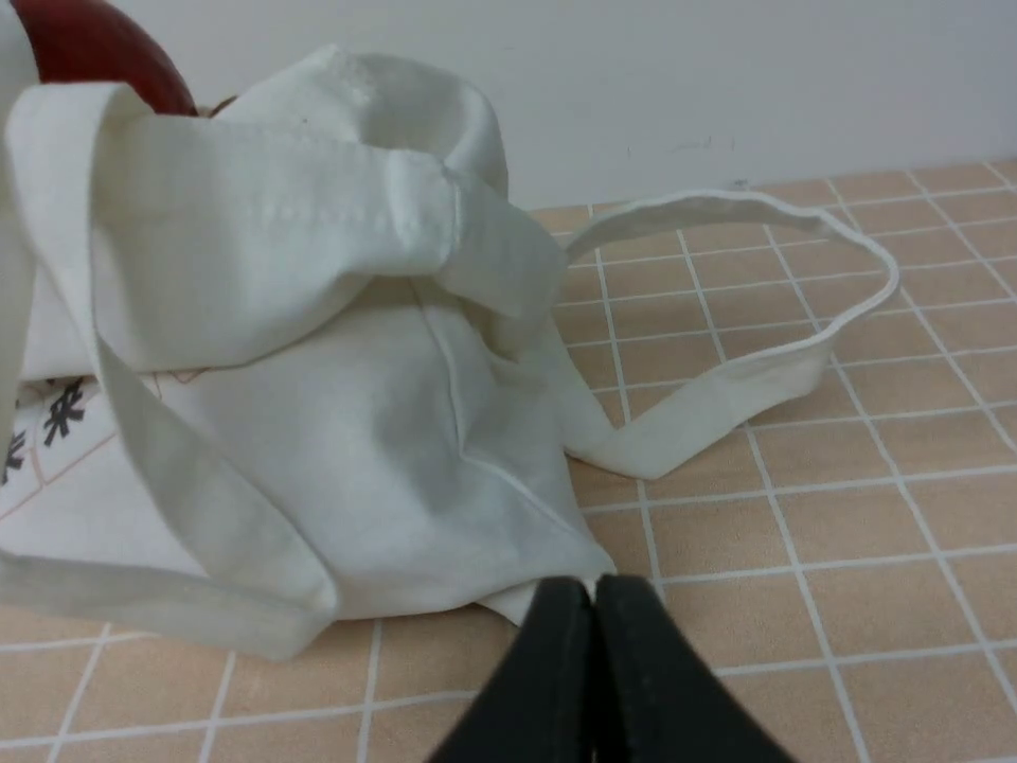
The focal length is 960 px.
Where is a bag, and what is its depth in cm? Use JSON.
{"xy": [265, 273], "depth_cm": 23.8}
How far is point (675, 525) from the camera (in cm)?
35.8
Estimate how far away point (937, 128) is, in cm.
58.5
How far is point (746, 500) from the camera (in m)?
0.37
